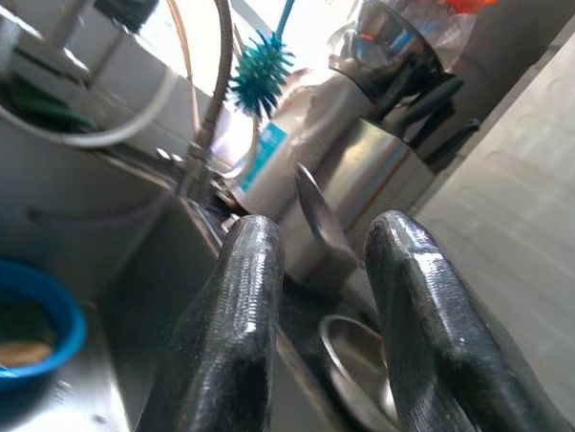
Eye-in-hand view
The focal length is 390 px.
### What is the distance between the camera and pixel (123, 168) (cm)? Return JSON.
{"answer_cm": 49}

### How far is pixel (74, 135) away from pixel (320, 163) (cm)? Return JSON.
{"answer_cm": 30}

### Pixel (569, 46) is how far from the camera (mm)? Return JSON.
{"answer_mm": 668}

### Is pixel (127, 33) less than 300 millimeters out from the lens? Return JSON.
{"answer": false}

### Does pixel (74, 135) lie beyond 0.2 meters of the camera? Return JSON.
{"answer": true}

